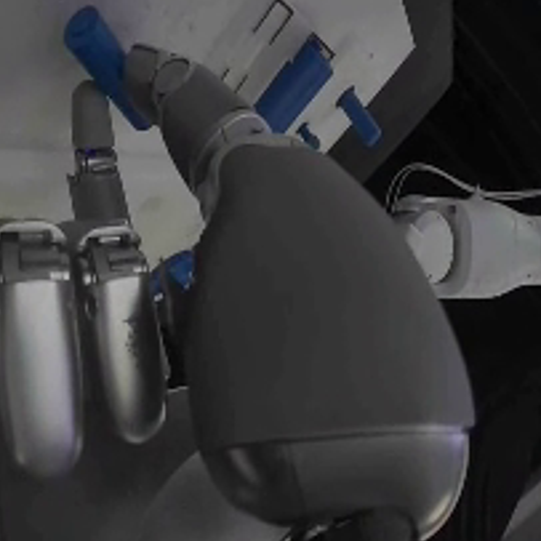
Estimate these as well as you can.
Which one is less deep in the scene, the spot at (334, 65) or the spot at (315, 78)?
the spot at (315, 78)
Tell me how far it is between the spot at (475, 51) and the spot at (171, 267).
roughly 1.372 m
Along the optical axis, what's the offset from the spot at (171, 267) to the spot at (467, 91)?
roughly 0.871 m
What depth would a depth sensor at the camera report for the spot at (475, 51)?
roughly 1.177 m
How far back from the lens is the spot at (289, 110)?
roughly 0.197 m
Say the depth of the spot at (297, 46).
roughly 0.181 m
Now find how far the spot at (289, 110) is from the spot at (334, 65).
roughly 0.079 m
